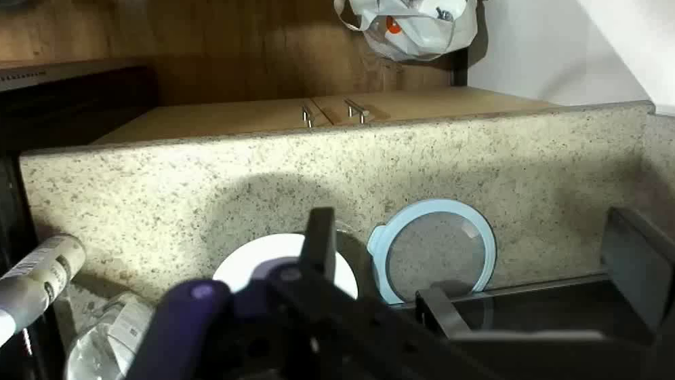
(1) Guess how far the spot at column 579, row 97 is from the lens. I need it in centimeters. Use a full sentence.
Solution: The distance from the camera to the spot at column 579, row 97 is 91.2 cm.
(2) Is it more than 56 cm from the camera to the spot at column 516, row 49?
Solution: yes
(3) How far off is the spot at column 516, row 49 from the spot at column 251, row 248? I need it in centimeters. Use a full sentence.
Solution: Between the spot at column 251, row 248 and the spot at column 516, row 49, the distance is 78.4 cm.
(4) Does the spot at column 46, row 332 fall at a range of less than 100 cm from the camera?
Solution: yes
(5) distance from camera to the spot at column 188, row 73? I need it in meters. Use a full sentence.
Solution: Measured from the camera, the spot at column 188, row 73 is 1.354 m away.
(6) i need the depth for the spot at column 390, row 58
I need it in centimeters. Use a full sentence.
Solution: The spot at column 390, row 58 lies at roughly 128.9 cm from the camera.
